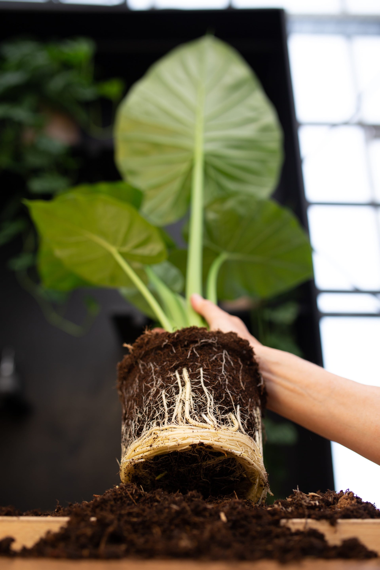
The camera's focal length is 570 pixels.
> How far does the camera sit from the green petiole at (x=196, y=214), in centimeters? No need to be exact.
Around 63 centimeters.
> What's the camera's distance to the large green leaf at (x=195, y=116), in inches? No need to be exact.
That's 28 inches.
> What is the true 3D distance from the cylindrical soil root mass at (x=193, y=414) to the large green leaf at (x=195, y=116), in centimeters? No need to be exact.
Close to 42 centimeters.
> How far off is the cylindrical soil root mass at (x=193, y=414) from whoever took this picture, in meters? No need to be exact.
0.43 meters or so.
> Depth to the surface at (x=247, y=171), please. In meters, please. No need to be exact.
Around 0.72 meters.
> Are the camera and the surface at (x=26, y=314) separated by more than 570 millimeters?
yes
